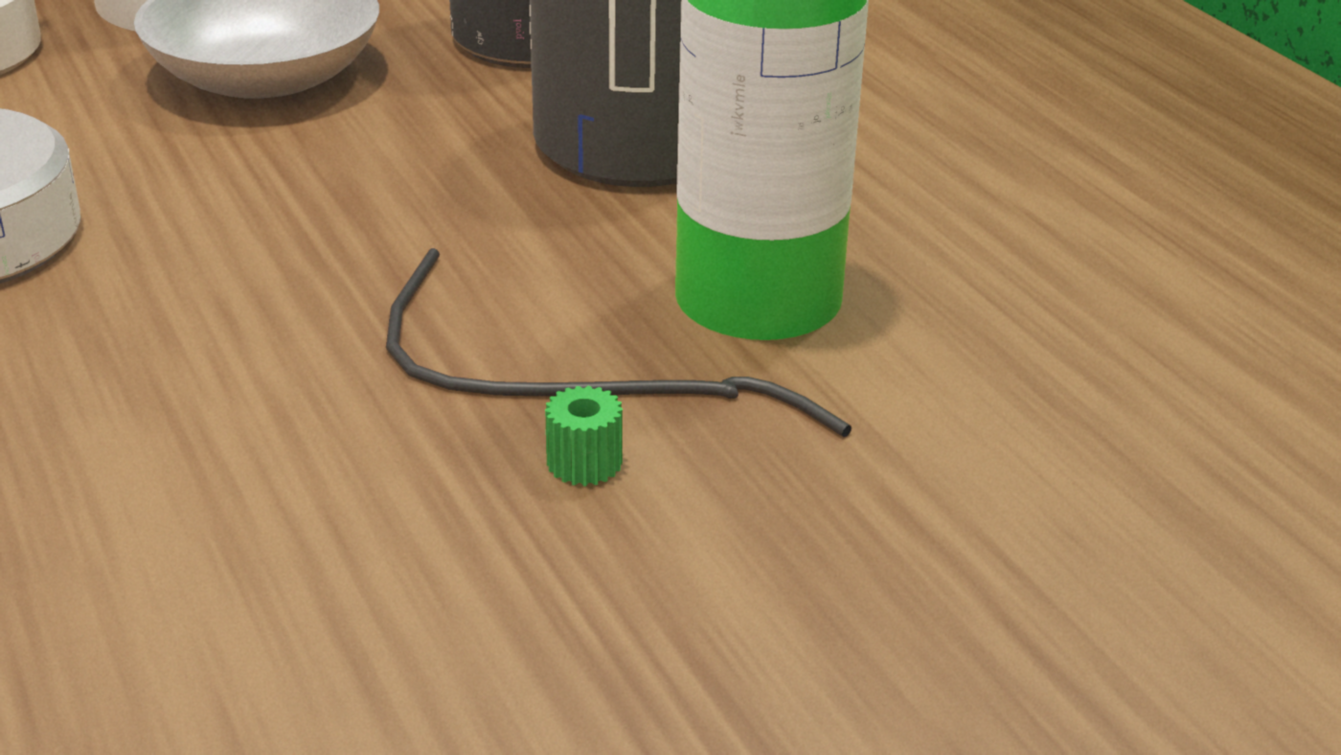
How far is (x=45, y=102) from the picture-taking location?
760mm

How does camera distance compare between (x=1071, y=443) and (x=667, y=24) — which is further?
(x=667, y=24)

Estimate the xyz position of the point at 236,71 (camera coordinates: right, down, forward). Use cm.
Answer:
(-17.7, -12.4, 73.0)

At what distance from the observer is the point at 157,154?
0.723 meters

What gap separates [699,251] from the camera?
611 millimetres

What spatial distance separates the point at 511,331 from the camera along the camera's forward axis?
0.621 m

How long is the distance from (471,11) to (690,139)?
0.229 m

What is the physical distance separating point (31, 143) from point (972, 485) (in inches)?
14.21

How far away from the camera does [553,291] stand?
0.643 meters

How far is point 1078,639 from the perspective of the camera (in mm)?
499

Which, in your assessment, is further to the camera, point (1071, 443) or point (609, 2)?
point (609, 2)

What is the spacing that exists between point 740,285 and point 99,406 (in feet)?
0.703

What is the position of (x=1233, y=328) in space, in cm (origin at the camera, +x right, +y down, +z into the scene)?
(19.8, -1.7, 63.2)

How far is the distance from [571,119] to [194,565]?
10.02 inches

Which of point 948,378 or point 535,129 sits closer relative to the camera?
point 948,378

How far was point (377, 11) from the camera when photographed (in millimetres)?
774

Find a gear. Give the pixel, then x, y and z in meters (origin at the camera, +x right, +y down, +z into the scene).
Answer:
(583, 435), at (-0.026, 0.017, 0.540)

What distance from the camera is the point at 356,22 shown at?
792 mm
